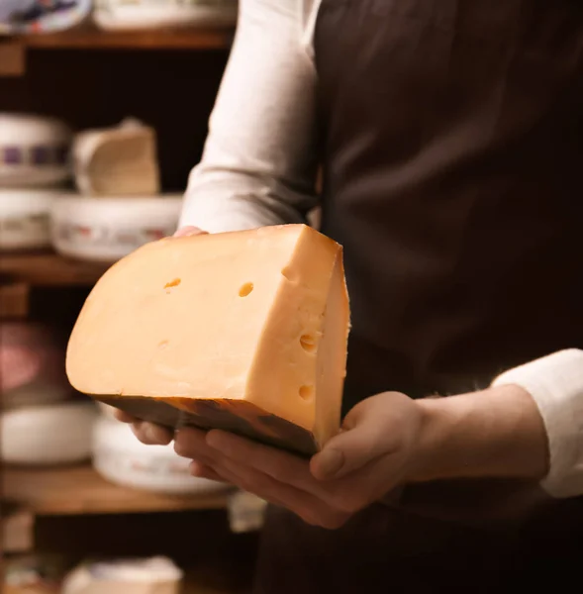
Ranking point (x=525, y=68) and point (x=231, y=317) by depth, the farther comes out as point (x=525, y=68).
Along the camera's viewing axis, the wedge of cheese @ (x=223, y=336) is 94 cm out.
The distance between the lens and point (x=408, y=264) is 115 cm.
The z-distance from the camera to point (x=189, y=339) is 96 cm.
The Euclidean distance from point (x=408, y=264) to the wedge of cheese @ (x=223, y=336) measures 27 cm.
